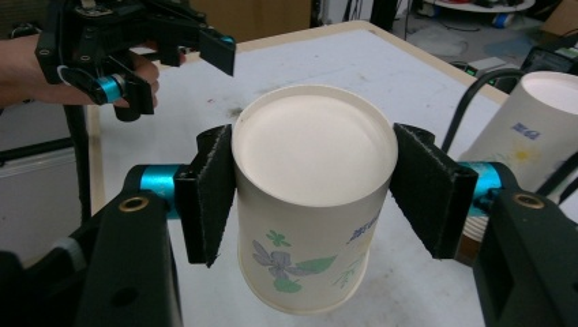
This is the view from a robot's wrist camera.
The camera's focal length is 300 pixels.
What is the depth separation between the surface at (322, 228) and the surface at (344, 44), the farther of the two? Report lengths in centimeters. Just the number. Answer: 47.0
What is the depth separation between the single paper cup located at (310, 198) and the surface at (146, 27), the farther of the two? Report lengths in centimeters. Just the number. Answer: 15.0
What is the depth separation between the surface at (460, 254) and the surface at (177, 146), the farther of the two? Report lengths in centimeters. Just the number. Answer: 11.0
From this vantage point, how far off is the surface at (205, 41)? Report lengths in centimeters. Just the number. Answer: 23.5
